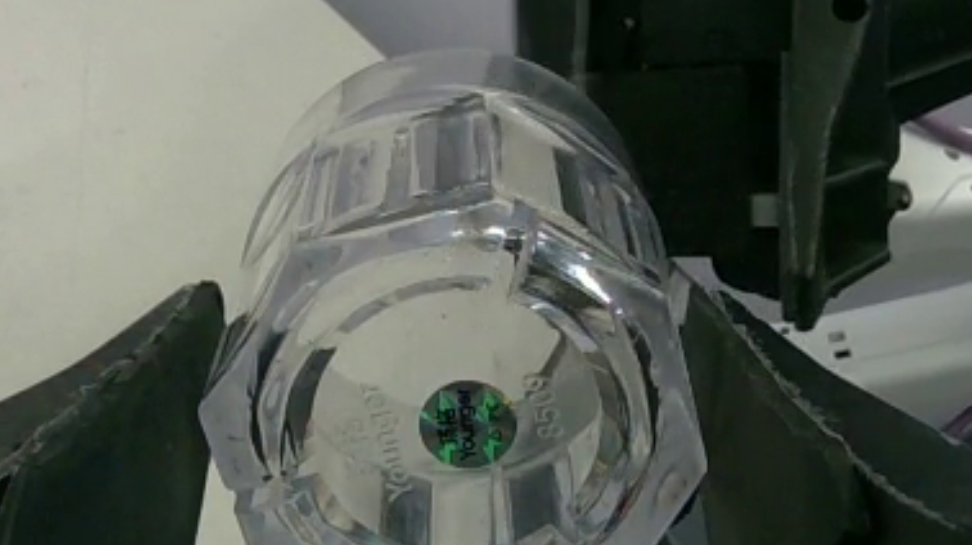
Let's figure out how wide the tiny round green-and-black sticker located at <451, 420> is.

roughly 1.3 cm

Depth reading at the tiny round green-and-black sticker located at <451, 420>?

roughly 13.6 cm

